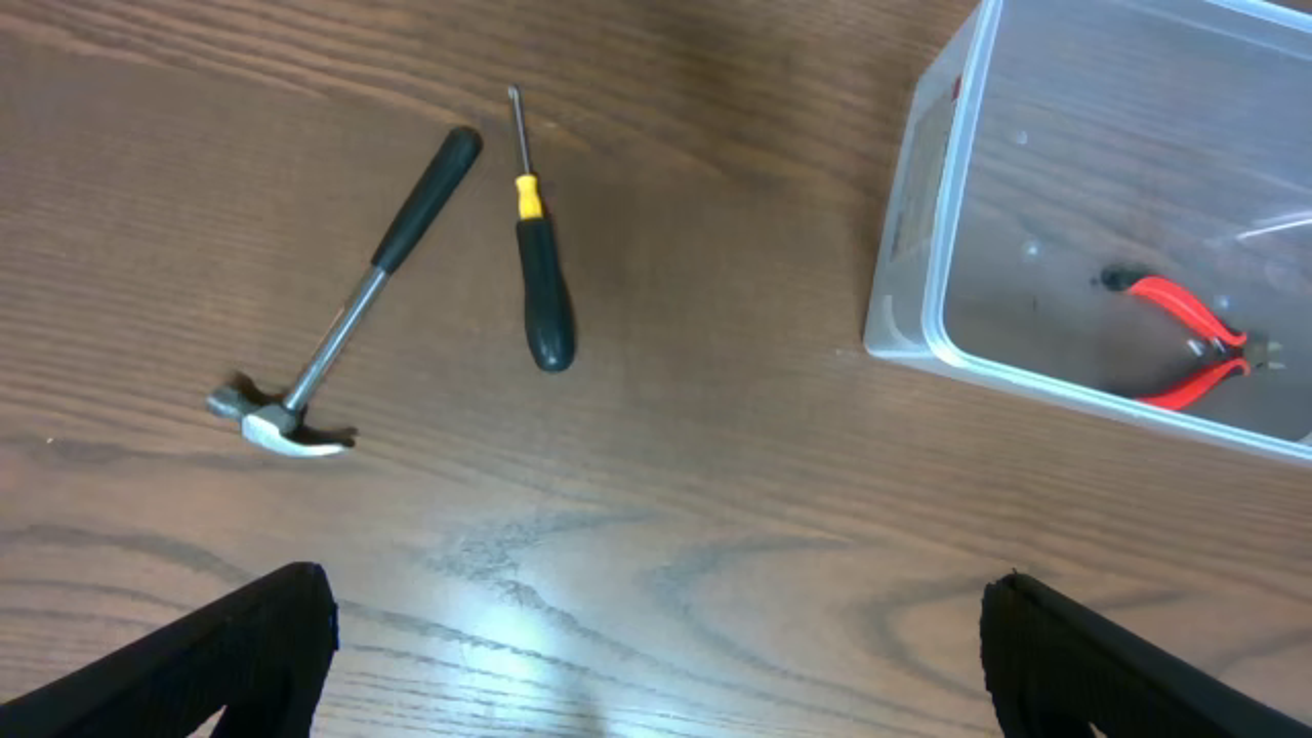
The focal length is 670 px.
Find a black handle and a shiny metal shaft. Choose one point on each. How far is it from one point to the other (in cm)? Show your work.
Black handle: pixel (458, 154), depth ≈ 33.6 cm
Shiny metal shaft: pixel (372, 285), depth ≈ 33.2 cm
Offset in the image plane ≈ 7.9 cm
Depth offset = 33.6 - 33.2 = 0.4 cm
Straight-line distance = √(offset in the image plane² + depth offset²) = √(7.9² + 0.4²) = 7.9 cm
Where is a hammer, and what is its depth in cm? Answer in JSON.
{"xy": [271, 413], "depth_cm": 31.6}
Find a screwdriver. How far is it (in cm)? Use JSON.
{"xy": [548, 314], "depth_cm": 32.9}
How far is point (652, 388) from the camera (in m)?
0.345
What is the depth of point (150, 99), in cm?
32.9
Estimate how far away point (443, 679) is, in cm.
32.7
